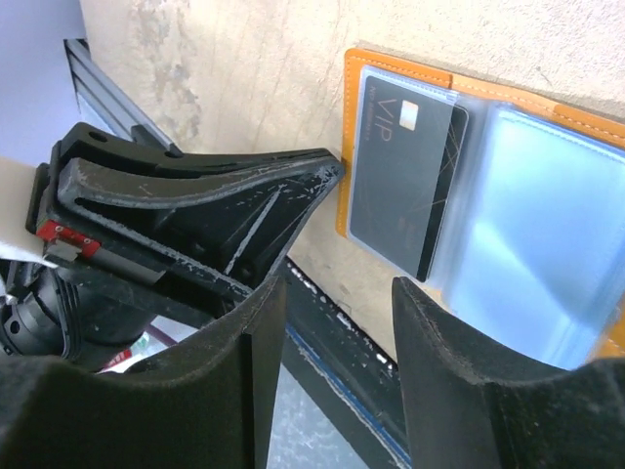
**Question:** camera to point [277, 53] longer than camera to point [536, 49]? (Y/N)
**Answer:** Y

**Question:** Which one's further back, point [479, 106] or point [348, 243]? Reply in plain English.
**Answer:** When point [479, 106] and point [348, 243] are compared by camera distance, the farther is point [348, 243].

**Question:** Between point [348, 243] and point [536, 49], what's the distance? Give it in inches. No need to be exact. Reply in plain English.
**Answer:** Measured point to point, point [348, 243] and point [536, 49] are 6 inches apart.

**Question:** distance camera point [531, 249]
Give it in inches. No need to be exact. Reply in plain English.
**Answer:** In camera coordinates, point [531, 249] has a depth of 6 inches.

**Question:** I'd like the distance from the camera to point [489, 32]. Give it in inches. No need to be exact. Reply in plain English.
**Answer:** Measured from the camera, point [489, 32] is 6 inches away.

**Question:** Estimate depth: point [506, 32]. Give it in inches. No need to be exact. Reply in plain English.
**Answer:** In this image, the depth of point [506, 32] is roughly 6 inches.

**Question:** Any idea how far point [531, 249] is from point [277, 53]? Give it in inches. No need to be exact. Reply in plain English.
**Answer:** The estimated distance from point [277, 53] to point [531, 249] is 7 inches.

